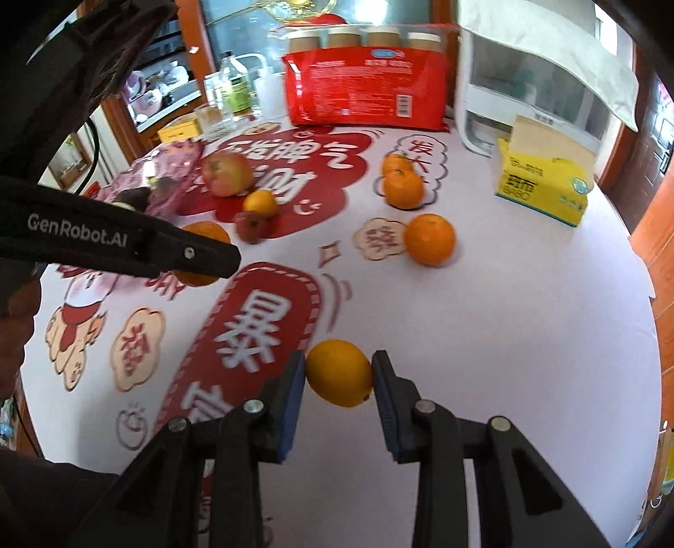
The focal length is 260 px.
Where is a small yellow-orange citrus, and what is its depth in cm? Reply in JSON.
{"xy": [340, 372], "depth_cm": 11.1}
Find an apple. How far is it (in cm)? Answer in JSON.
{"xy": [228, 173], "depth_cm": 26.3}
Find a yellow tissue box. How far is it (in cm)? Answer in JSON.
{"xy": [544, 187], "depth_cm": 21.6}
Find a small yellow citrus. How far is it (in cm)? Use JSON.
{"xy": [260, 204], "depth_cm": 24.7}
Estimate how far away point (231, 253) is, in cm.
12.8
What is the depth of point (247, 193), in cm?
30.2
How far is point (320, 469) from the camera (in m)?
0.136
